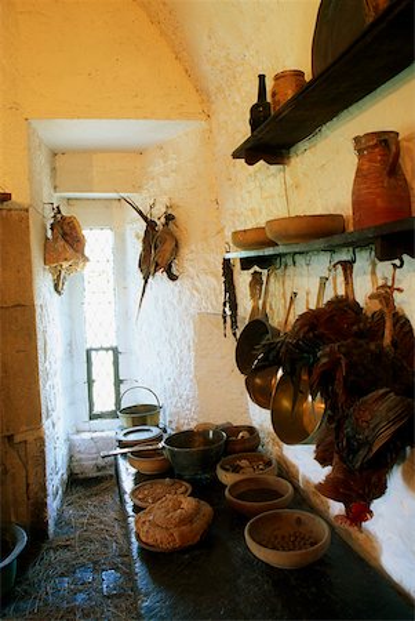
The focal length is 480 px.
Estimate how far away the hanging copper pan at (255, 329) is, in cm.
171.9
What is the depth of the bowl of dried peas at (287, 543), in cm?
122.2
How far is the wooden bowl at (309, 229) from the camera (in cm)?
111.3
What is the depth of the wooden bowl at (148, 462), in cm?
182.4
